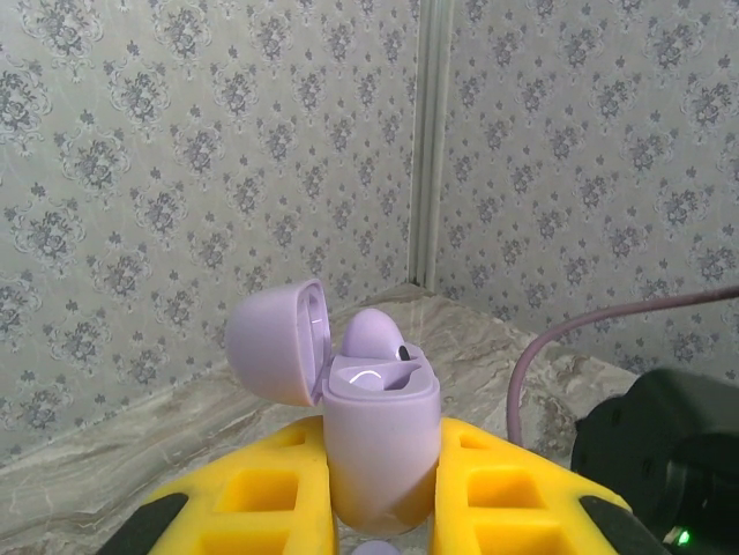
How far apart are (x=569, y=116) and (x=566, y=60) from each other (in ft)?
0.25

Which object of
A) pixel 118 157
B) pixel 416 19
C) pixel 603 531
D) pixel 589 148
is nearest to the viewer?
pixel 603 531

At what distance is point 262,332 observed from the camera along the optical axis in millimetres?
73

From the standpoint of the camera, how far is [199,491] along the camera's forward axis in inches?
2.50

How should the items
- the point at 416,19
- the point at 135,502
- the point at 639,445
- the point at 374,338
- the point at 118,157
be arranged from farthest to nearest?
1. the point at 416,19
2. the point at 118,157
3. the point at 135,502
4. the point at 639,445
5. the point at 374,338

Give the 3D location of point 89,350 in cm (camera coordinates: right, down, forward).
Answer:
(-33.6, 8.5, 52.9)

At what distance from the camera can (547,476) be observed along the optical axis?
67 millimetres

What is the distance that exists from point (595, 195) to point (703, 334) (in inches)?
9.66

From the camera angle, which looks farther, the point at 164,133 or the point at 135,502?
the point at 164,133

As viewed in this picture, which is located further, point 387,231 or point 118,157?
point 387,231

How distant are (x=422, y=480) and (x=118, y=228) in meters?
0.54

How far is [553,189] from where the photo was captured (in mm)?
718

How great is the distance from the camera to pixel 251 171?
0.62m

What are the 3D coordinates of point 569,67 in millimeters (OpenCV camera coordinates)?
(282, -305, 650)

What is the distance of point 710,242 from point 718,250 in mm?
14

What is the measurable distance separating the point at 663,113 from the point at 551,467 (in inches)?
26.49

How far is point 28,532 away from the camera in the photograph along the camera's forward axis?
0.41 metres

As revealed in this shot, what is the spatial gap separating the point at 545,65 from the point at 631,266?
1.070 feet

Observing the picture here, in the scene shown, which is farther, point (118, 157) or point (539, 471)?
point (118, 157)

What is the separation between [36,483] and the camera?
1.501 feet

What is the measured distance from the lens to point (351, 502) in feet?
0.24

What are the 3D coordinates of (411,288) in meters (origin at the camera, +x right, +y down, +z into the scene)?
(0.071, 0.020, 0.883)

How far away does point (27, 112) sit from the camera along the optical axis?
1.402 ft
